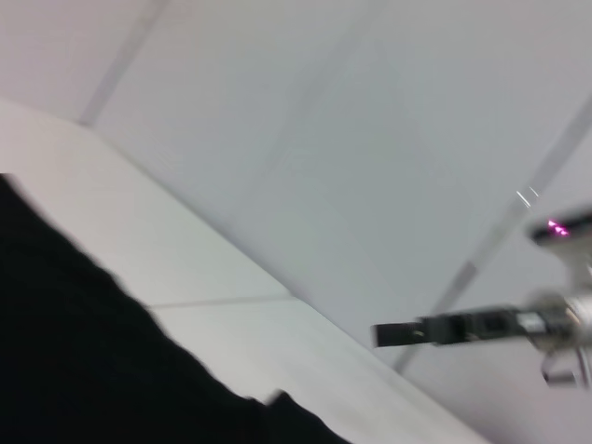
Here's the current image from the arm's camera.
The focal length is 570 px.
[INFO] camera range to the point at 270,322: 73.8 cm
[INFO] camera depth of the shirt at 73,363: 41.3 cm
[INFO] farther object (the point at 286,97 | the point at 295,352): the point at 286,97
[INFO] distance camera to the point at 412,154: 87.1 cm
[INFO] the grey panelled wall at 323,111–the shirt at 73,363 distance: 62.3 cm
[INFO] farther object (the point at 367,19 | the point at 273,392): the point at 367,19
